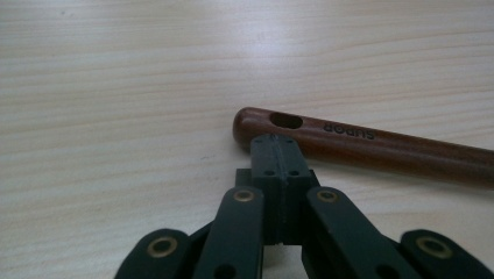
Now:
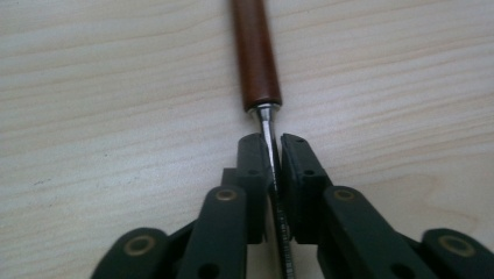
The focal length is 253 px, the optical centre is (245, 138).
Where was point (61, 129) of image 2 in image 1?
[217, 115]
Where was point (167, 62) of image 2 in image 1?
[303, 74]
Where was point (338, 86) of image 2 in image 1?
[449, 102]
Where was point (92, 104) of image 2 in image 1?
[244, 98]
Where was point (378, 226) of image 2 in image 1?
on the gripper
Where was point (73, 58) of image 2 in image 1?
[225, 65]
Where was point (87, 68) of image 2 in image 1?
[237, 72]
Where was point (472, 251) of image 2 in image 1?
on the gripper
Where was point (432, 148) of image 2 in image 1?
out of view
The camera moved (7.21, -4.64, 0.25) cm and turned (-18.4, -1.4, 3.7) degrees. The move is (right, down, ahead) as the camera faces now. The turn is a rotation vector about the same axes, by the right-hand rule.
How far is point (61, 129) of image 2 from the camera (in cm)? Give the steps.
Same point in image 1: (217, 115)
Lens distortion: small
Corrected for the turn = (217, 115) rotated by (18.4, 1.4, -3.7) degrees = (217, 30)
Shift in x = 217 - 61 = 156 px
Pixels from centre = 217 - 245 = -28 px
Depth = (focal length * move right - pixels from centre * move ahead) / shift = (253 * 7.21 - (-28) * 0.25) / 156 = (1824.13 - (-7)) / 156 = 1831.13 / 156 = 11.7 cm
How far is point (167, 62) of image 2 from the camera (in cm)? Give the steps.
Same point in image 1: (303, 74)
Lens distortion: small
Corrected for the turn = (303, 74) rotated by (18.4, 1.4, -3.7) degrees = (311, -29)
Shift in x = 311 - 167 = 144 px
Pixels from centre = 311 - 245 = 66 px
Depth = (focal length * move right - pixels from centre * move ahead) / shift = (253 * 7.21 - 66 * 0.25) / 144 = (1824.13 - 16.5) / 144 = 1807.63 / 144 = 12.6 cm
